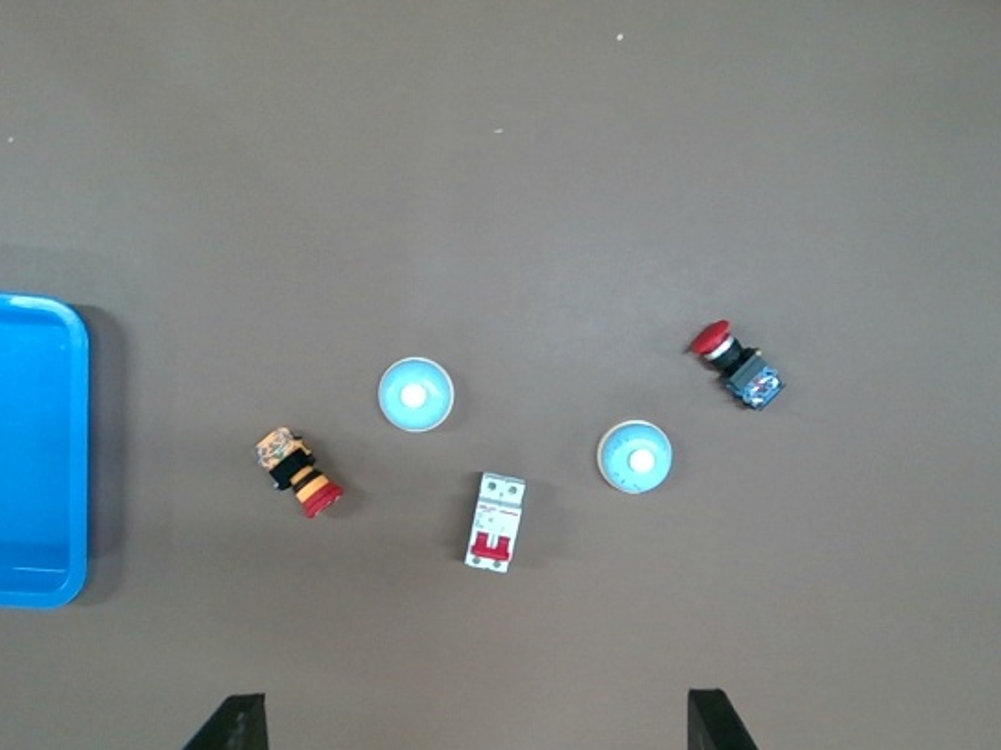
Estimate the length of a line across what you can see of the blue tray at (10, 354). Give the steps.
True size ≈ 25.9 cm
Edge pixels: (9, 295), (9, 605)
Size in the image = 605 − 295 = 310 px
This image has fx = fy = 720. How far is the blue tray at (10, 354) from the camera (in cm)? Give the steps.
Distance = focal length × true size ÷ size in the image = 720 × 25.9 ÷ 310 = 60.2 cm
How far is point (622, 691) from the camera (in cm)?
65.9
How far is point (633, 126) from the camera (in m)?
0.601
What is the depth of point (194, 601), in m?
0.638
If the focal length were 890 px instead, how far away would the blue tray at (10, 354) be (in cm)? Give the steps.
Distance = focal length × true size ÷ size in the image = 890 × 25.9 ÷ 310 = 74.4 cm
